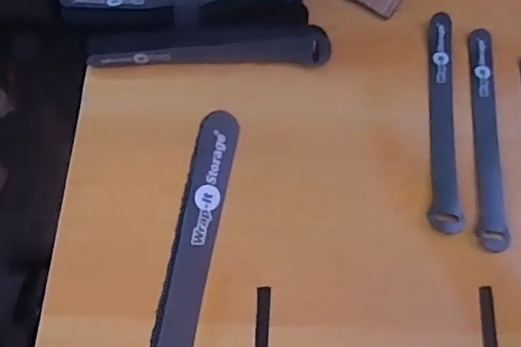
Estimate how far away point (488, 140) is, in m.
0.438
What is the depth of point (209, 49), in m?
0.447
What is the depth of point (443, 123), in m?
0.440
